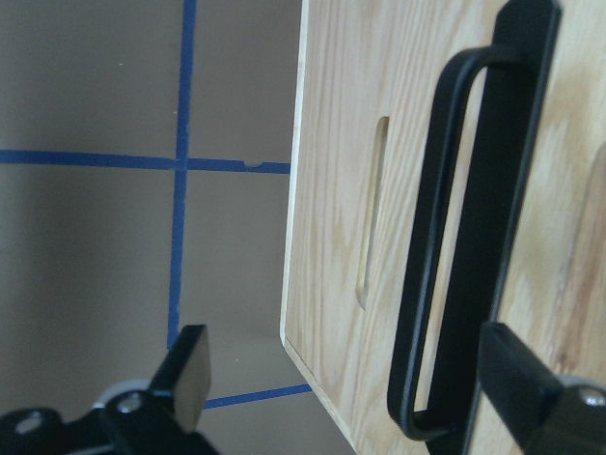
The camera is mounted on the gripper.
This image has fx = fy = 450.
What is the range offset of the spot at [252, 123] behind the spot at [408, 405]? I need it in mm.
204 millimeters
What is the range offset of the spot at [318, 426] behind the spot at [104, 42]? I need it in mm.
162 millimeters
What is the range offset of the spot at [466, 171] behind the spot at [544, 34]? I need it in mm.
34 millimeters
Could you estimate how far the spot at [227, 262] is from the camera? I need it in mm.
398 millimeters
